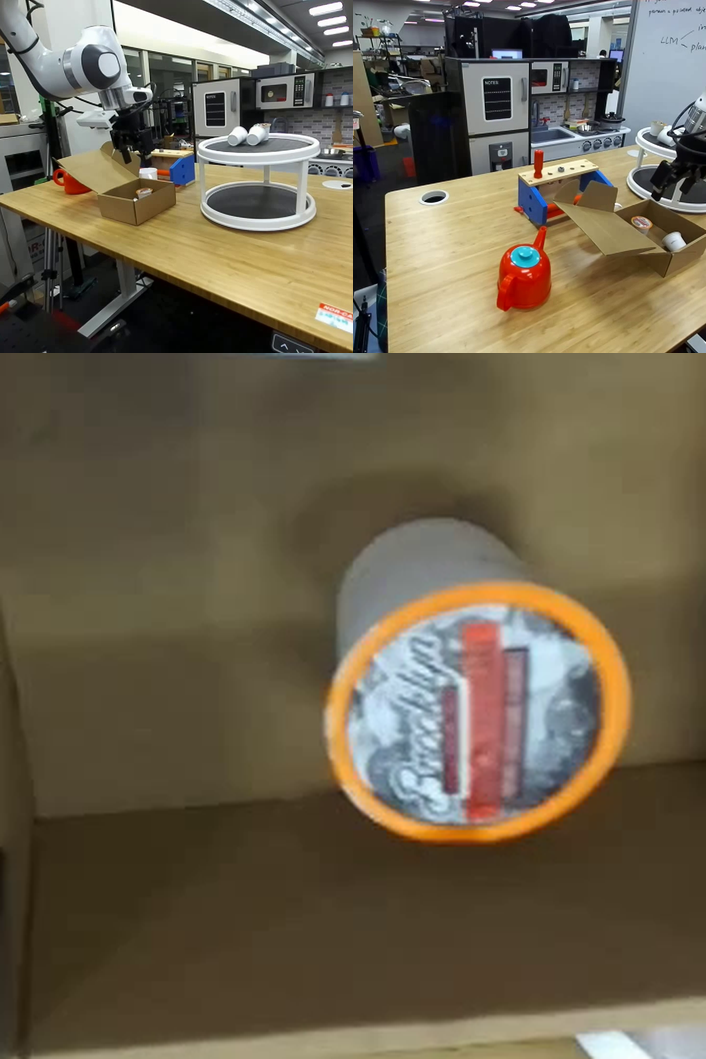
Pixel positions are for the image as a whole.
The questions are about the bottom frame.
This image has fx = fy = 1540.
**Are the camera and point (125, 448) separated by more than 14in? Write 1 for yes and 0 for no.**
0

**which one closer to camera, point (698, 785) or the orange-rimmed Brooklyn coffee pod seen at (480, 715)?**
It's the orange-rimmed Brooklyn coffee pod seen at (480, 715).

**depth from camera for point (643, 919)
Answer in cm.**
About 28.6cm.

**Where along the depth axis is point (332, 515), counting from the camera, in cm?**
Maybe 29.2cm.

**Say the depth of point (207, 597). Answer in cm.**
Somewhere near 29.7cm.

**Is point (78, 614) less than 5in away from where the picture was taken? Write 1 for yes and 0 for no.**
0

